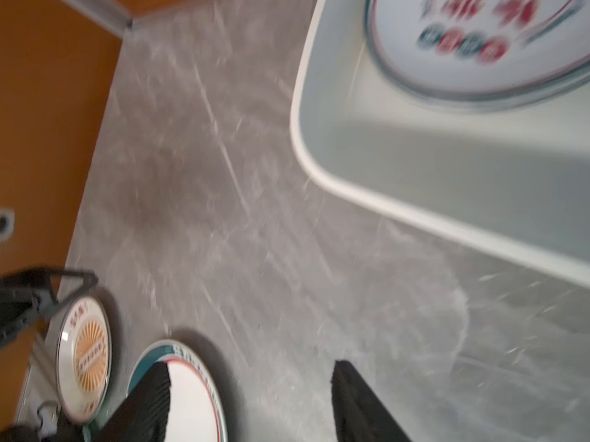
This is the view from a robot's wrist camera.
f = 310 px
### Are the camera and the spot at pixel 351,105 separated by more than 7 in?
Yes

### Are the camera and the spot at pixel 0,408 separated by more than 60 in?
No

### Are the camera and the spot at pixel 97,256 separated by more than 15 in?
Yes

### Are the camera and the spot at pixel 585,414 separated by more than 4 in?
Yes

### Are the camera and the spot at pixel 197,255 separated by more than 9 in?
Yes

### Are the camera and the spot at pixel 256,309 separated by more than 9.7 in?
Yes

